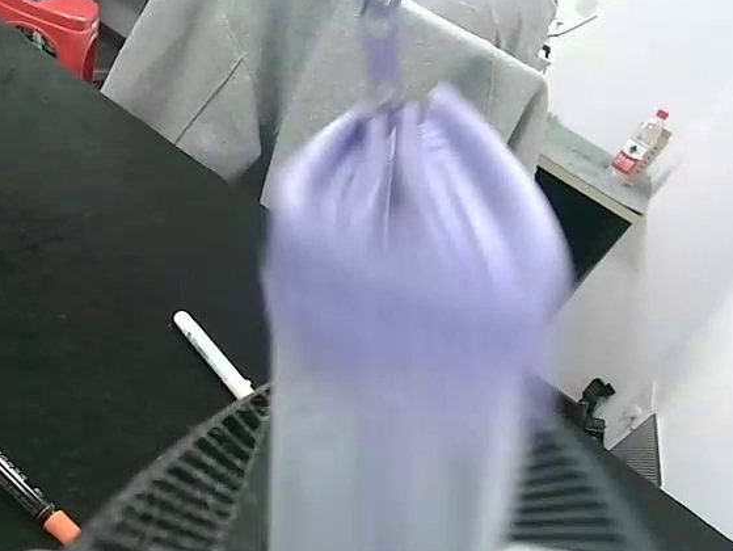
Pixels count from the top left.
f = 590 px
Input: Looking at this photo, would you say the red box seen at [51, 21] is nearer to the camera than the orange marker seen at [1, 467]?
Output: Nope
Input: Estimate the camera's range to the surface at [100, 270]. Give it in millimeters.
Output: 424 millimeters
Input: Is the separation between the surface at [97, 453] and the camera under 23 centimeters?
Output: Nope
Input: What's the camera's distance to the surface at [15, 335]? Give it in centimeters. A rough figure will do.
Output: 35 centimeters
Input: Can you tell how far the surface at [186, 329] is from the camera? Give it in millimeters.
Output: 410 millimeters
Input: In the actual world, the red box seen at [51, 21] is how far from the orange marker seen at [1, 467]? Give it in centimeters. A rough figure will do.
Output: 140 centimeters
